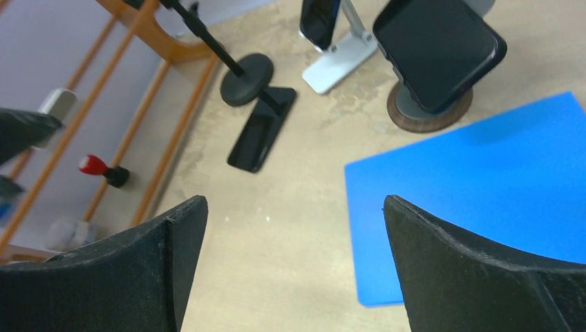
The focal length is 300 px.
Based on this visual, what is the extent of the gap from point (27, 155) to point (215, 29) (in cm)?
45.7

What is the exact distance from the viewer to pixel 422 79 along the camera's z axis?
0.26m

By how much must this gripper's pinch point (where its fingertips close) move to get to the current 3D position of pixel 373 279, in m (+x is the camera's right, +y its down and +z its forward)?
(0.076, 0.092, 0.146)

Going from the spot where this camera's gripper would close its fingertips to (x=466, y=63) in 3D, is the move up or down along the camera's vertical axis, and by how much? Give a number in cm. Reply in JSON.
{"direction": "up", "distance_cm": 9.9}

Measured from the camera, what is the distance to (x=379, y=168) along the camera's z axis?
0.34 meters

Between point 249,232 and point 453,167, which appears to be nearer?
point 453,167

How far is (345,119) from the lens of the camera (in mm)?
400

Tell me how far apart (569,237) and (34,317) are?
318 millimetres

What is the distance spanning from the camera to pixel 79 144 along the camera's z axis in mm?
628

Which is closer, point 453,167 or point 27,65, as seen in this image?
point 453,167

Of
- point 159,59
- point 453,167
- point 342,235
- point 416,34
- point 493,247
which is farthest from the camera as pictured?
point 159,59

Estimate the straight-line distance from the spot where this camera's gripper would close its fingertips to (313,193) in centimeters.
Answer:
22.8

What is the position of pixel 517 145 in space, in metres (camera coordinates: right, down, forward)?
(0.203, -0.024, 0.275)

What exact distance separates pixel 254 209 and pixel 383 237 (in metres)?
0.18

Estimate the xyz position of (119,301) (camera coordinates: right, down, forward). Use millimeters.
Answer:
(-46, 34, 77)

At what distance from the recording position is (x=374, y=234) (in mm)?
314

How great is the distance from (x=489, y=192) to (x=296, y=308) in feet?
0.74

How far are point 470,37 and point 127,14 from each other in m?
0.62

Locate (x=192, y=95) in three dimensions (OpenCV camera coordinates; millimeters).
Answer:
(-206, -147, 580)

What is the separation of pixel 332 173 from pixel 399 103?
0.12m

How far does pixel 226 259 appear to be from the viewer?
40.0 centimetres

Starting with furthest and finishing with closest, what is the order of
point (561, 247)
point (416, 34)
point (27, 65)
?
point (27, 65), point (416, 34), point (561, 247)

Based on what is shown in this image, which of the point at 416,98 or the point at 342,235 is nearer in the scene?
the point at 416,98

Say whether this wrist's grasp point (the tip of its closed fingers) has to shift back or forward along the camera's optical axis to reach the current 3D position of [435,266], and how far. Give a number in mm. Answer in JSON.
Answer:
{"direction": "back", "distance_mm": 55}

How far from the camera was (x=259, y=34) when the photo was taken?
601mm

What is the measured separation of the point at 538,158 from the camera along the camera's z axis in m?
0.26

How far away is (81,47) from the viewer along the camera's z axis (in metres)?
0.65
